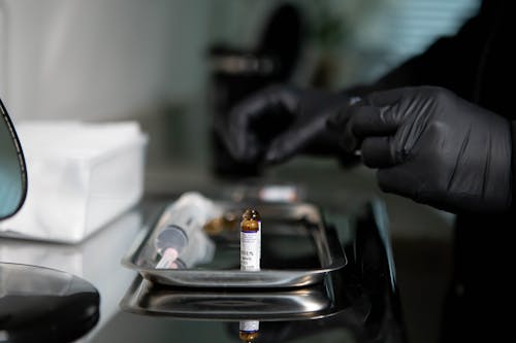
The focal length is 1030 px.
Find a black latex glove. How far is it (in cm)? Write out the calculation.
Location: (433, 148)
Opposite edges: (334, 115), (510, 179)
Apparent size = √((510 - 334)² + (179 - 115)²) = 187 px
True size ≈ 14.3 cm
Distance = focal length · true size / apparent size = 1030 · 14.3 / 187 = 78.8 cm
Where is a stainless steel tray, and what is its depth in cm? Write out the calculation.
Location: (279, 253)
Opposite edges: (126, 266), (339, 241)
Apparent size = √((339 - 126)² + (266 - 241)²) = 214 px
True size ≈ 16.4 cm
Distance = focal length · true size / apparent size = 1030 · 16.4 / 214 = 78.9 cm
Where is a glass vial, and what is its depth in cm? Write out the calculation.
Location: (250, 241)
Opposite edges: (250, 271), (251, 209)
Apparent size = √((251 - 250)² + (271 - 209)²) = 62 px
True size ≈ 4.2 cm
Distance = focal length · true size / apparent size = 1030 · 4.2 / 62 = 69.8 cm
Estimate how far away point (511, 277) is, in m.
0.850
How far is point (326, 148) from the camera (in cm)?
108.1
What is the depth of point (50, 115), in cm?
109.1
